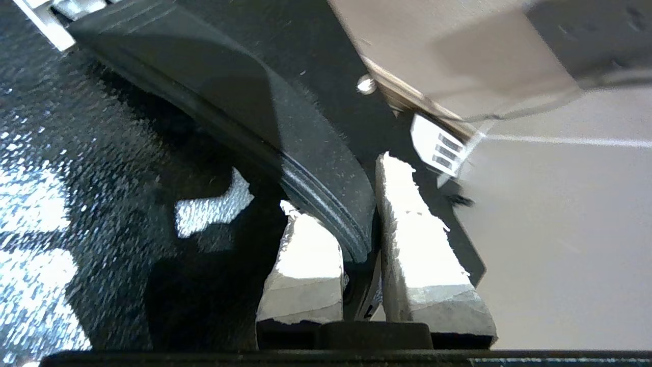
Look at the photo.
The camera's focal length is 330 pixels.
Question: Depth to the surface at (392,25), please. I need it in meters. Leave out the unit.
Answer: 0.355

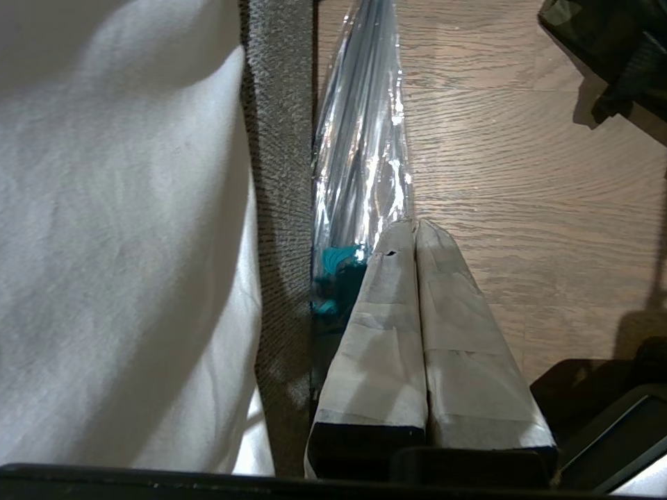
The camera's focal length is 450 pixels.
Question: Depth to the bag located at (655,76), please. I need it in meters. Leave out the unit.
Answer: 0.428

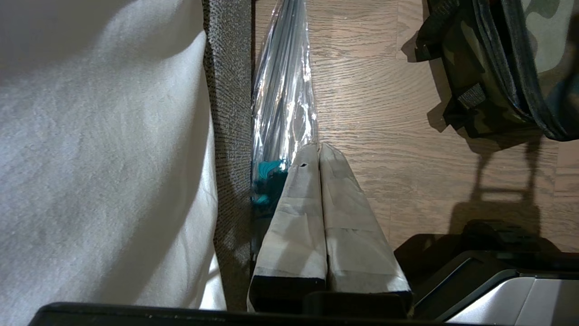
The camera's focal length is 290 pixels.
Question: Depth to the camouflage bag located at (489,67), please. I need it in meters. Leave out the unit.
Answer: 0.402

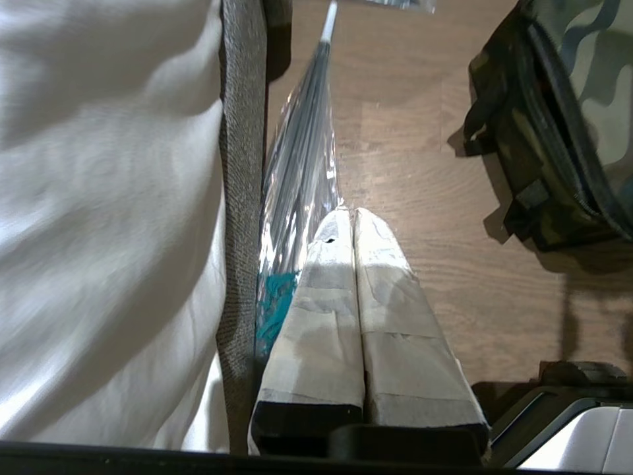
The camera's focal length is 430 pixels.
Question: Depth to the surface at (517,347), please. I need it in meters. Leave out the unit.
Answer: 0.612

